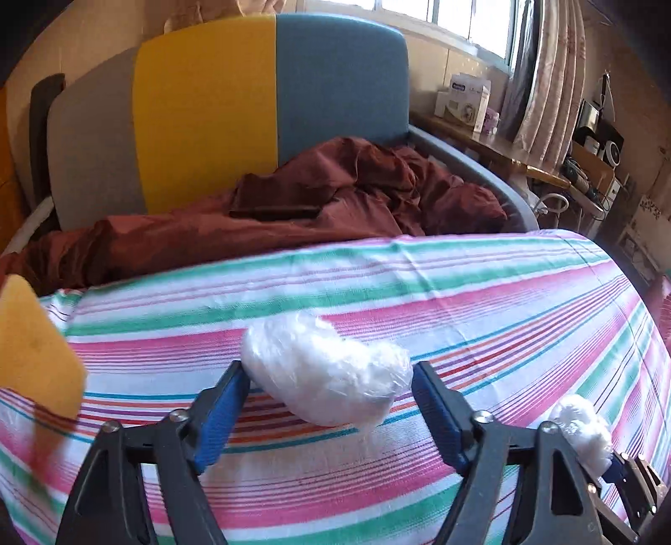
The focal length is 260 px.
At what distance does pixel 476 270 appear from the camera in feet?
0.660

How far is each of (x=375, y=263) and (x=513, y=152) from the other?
90.7 cm

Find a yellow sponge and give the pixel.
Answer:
[35, 352]

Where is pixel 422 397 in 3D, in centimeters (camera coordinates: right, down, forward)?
(3.8, 4.3, 9.6)

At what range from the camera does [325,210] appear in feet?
0.808

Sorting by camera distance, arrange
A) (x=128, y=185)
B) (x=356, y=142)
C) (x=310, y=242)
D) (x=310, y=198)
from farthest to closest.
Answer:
(x=128, y=185) > (x=356, y=142) > (x=310, y=198) > (x=310, y=242)

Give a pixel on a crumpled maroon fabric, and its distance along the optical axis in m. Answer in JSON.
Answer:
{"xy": [294, 209], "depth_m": 0.267}

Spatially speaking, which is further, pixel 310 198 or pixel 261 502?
pixel 310 198

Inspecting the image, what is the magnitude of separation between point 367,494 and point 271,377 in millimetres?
72

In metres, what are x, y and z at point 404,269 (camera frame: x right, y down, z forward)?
(0.058, -0.018, 0.192)

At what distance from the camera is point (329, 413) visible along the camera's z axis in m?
0.096

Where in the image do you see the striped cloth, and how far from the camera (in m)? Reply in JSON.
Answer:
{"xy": [461, 302], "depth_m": 0.174}

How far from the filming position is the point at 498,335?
156 mm

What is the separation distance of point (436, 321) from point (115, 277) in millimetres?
256

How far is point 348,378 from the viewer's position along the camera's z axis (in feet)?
0.306

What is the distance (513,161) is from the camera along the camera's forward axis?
50.8 centimetres

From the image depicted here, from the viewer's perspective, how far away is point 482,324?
162 millimetres

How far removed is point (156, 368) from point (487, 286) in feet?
0.817

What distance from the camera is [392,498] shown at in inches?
3.52

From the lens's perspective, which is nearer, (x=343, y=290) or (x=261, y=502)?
(x=261, y=502)
